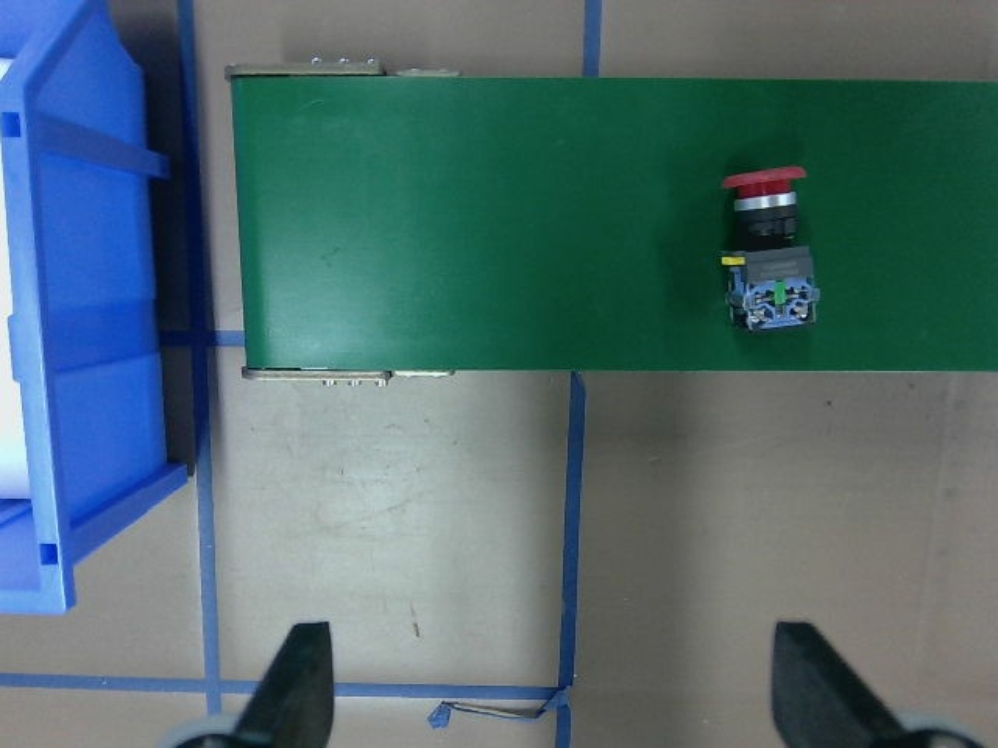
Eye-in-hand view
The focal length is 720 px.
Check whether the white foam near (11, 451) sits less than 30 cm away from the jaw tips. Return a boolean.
False
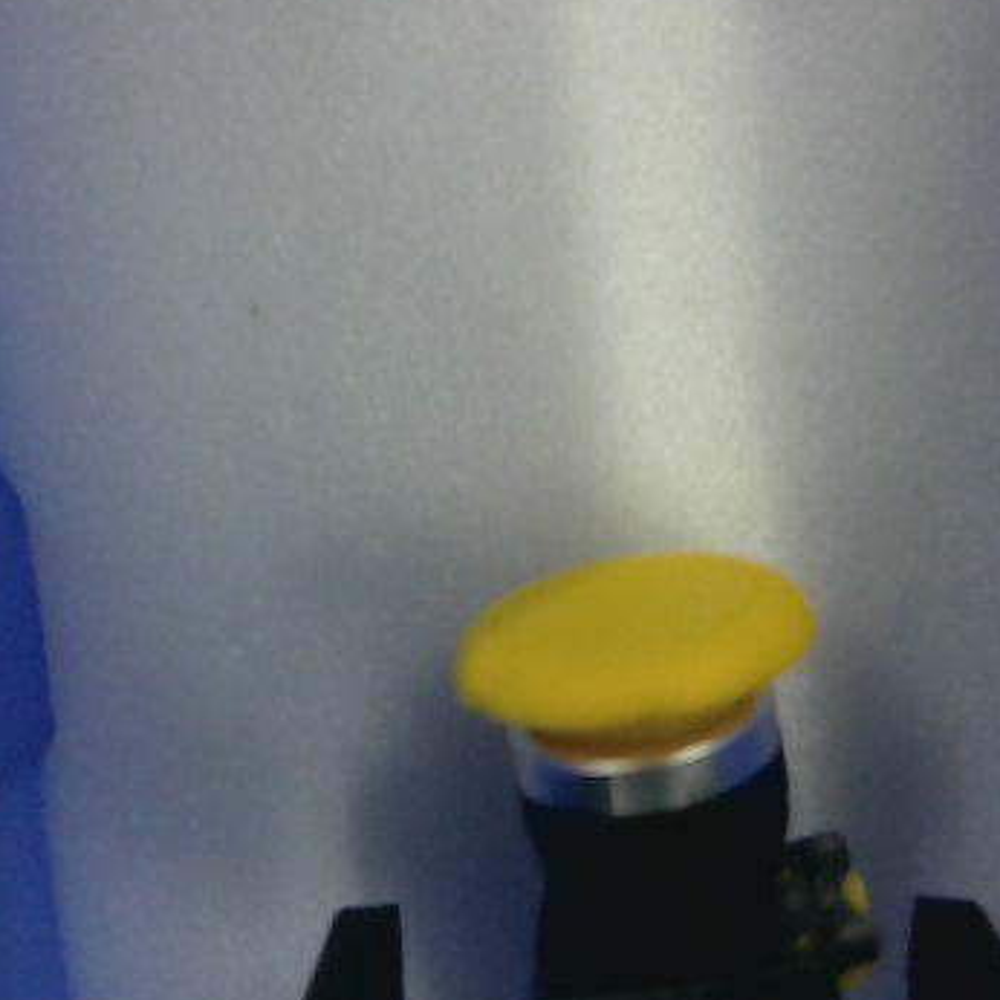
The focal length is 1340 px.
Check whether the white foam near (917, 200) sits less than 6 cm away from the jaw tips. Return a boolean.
False
